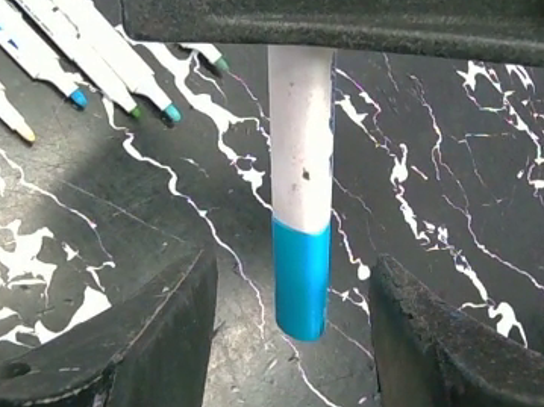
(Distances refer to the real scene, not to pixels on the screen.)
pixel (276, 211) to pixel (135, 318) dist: 0.038 m
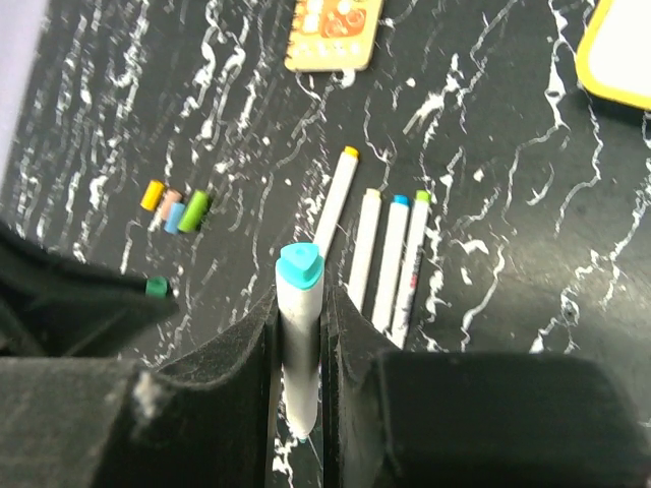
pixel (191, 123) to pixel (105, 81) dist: 0.186 m
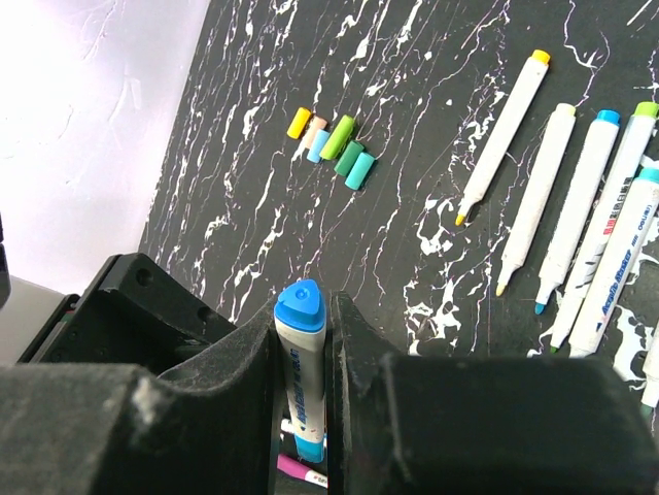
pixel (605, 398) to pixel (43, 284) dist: 0.842 m
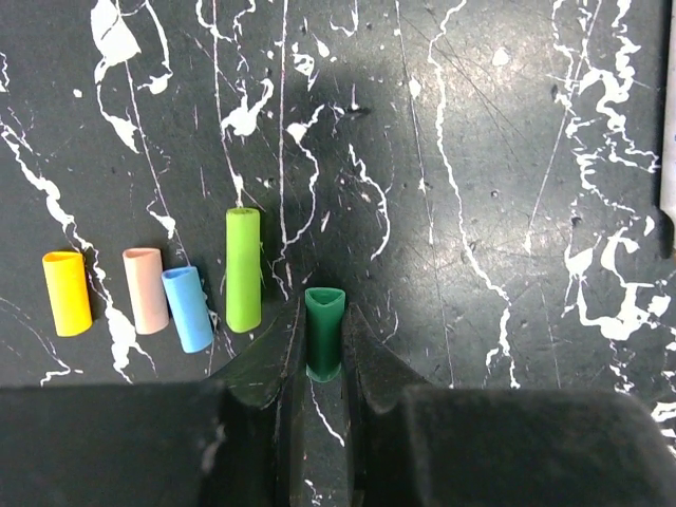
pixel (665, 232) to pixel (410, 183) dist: 0.088 m
